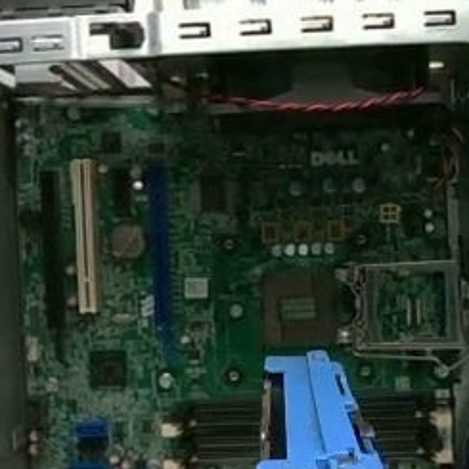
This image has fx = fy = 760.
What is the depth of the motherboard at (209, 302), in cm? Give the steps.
Physical span ≈ 24.8 cm
Endpoints: (23, 311), (464, 290)
Span in pixels = √((464 - 23)² + (311 - 290)²) = 441 px
Depth = focal length · physical span / span in pixels = 760 · 24.8 / 441 = 42.7 cm
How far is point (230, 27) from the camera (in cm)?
27.2
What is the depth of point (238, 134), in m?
0.43
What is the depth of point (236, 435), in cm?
42.9
